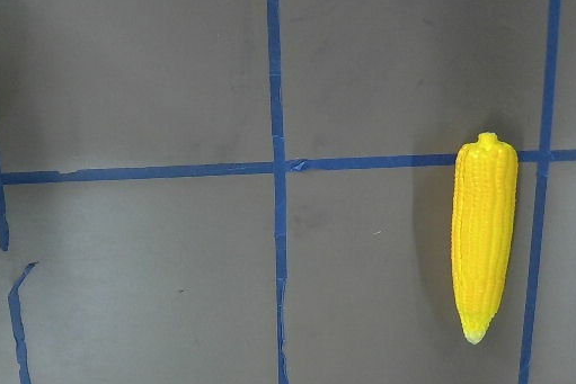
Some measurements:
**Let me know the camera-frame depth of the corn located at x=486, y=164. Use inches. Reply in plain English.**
About 16.6 in from the camera.

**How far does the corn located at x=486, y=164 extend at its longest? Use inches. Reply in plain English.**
It measures roughly 7.4 in.

